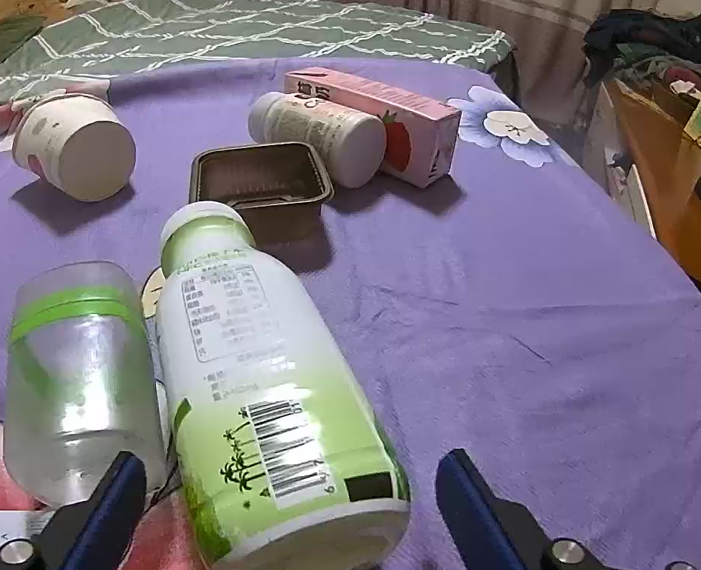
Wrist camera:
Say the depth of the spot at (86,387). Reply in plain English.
About 10.9 centimetres.

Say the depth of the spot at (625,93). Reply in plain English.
About 151.4 centimetres.

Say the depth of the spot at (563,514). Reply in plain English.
About 13.7 centimetres.

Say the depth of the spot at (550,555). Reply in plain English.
About 6.6 centimetres.

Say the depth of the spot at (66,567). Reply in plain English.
About 5.5 centimetres.

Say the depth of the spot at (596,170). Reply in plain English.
About 158.7 centimetres.

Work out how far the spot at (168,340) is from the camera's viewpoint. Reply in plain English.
Close to 12.0 centimetres.

